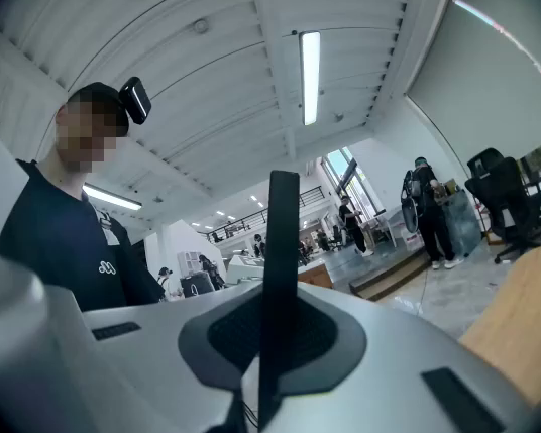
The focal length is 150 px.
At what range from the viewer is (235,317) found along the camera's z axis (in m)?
0.079

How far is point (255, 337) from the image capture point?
79 millimetres

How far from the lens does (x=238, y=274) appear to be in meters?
0.307

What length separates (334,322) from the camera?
6.5cm

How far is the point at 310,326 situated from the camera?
0.076m

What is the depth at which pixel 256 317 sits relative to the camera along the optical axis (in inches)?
3.17

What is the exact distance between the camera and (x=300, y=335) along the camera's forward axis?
78 mm

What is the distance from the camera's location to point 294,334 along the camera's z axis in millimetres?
78

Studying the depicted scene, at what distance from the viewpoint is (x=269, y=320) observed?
0.081m
